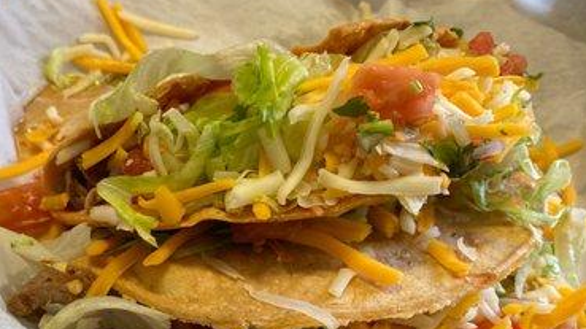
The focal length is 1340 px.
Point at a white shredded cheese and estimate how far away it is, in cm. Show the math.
Location: (313, 132)
Edges: (281, 204), (348, 58)
Size in the image = sqrt((348 - 281)^2 + (204 - 58)^2) = 161 px
Real size ≈ 4.8 cm
Depth = focal length * real size / size in the image = 1340 * 4.8 / 161 = 40.0 cm
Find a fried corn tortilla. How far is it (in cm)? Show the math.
Location: (315, 278)
Edges: (124, 294), (528, 253)
Size in the image = sqrt((528 - 124)^2 + (294 - 253)^2) = 406 px
Real size ≈ 12.1 cm
Depth = focal length * real size / size in the image = 1340 * 12.1 / 406 = 39.9 cm
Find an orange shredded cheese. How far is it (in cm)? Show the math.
Location: (462, 62)
Edges: (418, 64), (499, 65)
Size in the image = sqrt((499 - 418)^2 + (65 - 64)^2) = 81 px
Real size ≈ 2.6 cm
Depth = focal length * real size / size in the image = 1340 * 2.6 / 81 = 43.0 cm
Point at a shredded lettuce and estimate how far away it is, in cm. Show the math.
Location: (161, 72)
Edges: (91, 110), (251, 46)
Size in the image = sqrt((251 - 91)^2 + (110 - 46)^2) = 172 px
Real size ≈ 5.5 cm
Depth = focal length * real size / size in the image = 1340 * 5.5 / 172 = 42.8 cm
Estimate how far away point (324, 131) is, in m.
0.401
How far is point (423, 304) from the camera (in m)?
0.395
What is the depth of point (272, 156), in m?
0.400
